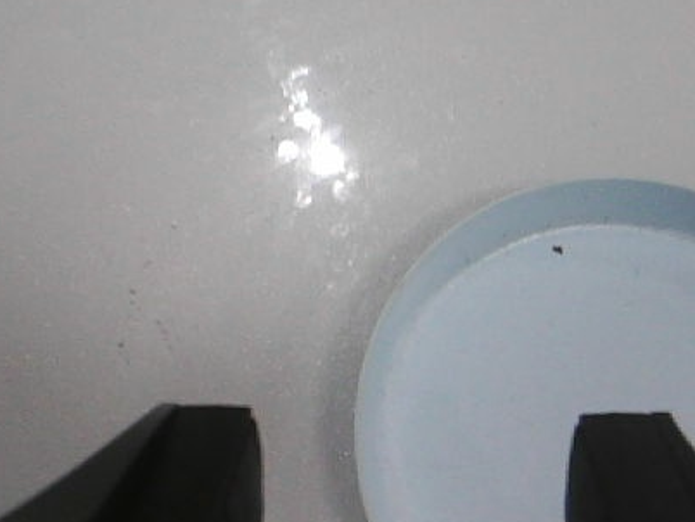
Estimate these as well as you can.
Measured from the camera, the point at column 488, row 521 is twenty-eight centimetres away.
The camera sees the point at column 472, row 40 at a depth of thirty-six centimetres.
The extra depth of the point at column 291, row 249 over the point at column 457, row 519 is four centimetres.
A straight line from the point at column 488, row 521 to the point at column 291, row 249 would be twelve centimetres long.
The point at column 265, row 220 appears at a camera distance of thirty-three centimetres.
The point at column 552, row 230 lies at roughly thirty-two centimetres from the camera.
From where the picture was taken, the point at column 621, row 500 is about nine centimetres away.
